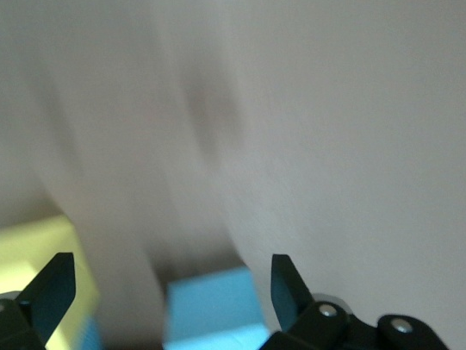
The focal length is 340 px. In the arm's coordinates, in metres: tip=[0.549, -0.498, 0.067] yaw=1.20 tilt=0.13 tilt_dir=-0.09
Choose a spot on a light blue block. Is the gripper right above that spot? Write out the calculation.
Light blue block: at (214, 311)
Where the gripper would land: (175, 211)
Gap right in the picture ≈ 0.024 m
Gap up in the picture ≈ -0.052 m
Picture right, in the arm's axes = (cos(yaw), sin(yaw)) = (cos(1.20), sin(1.20)) = (0.362, 0.932)
Picture up, in the arm's axes = (-sin(yaw), cos(yaw)) = (-0.932, 0.362)
Move = gap right * picture right + gap up * picture up = 0.024 * (0.362, 0.932) + (-0.052) * (-0.932, 0.362) = (0.057, 0.004) m
Target = tip + move = (0.549, -0.498) + (0.057, 0.004) = (0.606, -0.494) m
Distance to move = sqrt(0.057^2 + 0.004^2) = 0.057 m
Lined up (within 0.02 m)? 0.057 >= 0.02, so no
